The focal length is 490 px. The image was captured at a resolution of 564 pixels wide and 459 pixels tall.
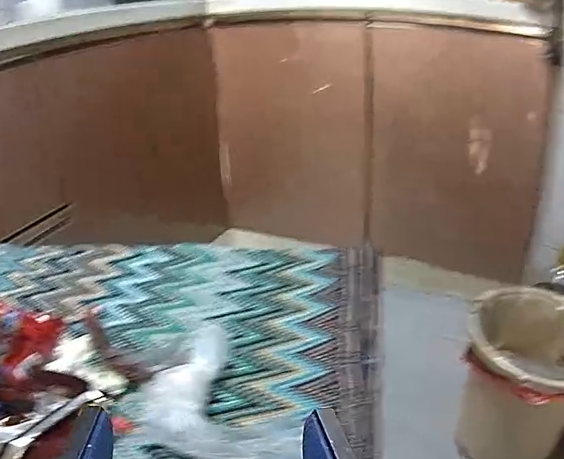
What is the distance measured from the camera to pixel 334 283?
528 millimetres

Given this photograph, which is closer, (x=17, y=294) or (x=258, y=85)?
(x=17, y=294)

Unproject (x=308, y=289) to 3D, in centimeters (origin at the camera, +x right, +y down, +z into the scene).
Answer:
(2.9, 6.4, 52.5)

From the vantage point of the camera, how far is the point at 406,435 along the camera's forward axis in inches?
35.30

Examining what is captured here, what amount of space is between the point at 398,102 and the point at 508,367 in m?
0.713

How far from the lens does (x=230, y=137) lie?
1415 mm

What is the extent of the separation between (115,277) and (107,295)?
0.039m

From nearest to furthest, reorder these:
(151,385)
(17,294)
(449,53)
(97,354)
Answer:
(151,385)
(97,354)
(17,294)
(449,53)

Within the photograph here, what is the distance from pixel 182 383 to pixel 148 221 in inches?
34.92

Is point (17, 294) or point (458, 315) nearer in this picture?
point (17, 294)

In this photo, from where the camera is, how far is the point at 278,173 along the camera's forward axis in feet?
4.590

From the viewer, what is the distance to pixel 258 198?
1.465 meters

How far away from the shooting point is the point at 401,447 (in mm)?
872

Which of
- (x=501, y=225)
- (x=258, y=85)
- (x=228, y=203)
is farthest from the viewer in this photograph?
(x=228, y=203)

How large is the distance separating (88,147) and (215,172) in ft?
1.697

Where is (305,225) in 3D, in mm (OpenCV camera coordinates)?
(70, -11, 1437)

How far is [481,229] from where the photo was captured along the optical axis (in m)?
1.209

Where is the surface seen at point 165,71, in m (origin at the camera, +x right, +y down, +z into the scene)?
(-0.276, -0.396, 1.147)

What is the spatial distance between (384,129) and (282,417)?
3.197 ft

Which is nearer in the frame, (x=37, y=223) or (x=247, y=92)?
(x=37, y=223)

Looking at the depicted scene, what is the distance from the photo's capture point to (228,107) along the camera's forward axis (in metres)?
1.373

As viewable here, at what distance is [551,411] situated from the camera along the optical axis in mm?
669

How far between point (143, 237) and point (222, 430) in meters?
0.927
